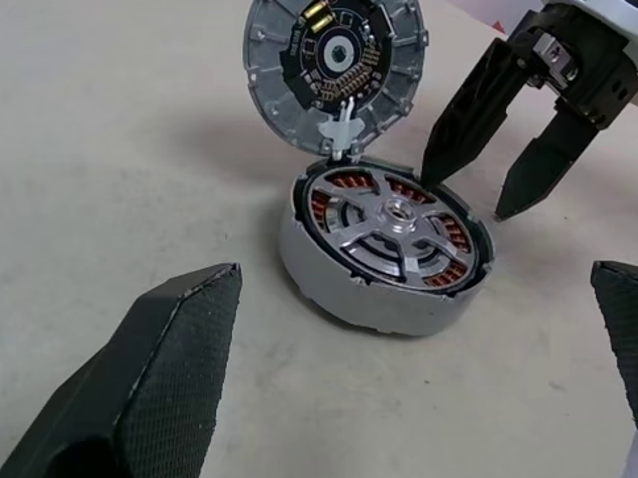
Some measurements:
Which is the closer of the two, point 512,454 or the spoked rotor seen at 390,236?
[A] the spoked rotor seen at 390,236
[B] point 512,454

[B] point 512,454

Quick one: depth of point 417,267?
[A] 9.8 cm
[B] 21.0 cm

[B] 21.0 cm

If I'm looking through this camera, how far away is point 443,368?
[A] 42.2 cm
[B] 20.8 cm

[B] 20.8 cm

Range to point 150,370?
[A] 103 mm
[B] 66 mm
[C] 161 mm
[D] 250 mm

[B] 66 mm

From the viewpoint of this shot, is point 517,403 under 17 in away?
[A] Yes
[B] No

[A] Yes

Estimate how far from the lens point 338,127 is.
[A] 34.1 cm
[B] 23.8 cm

[B] 23.8 cm

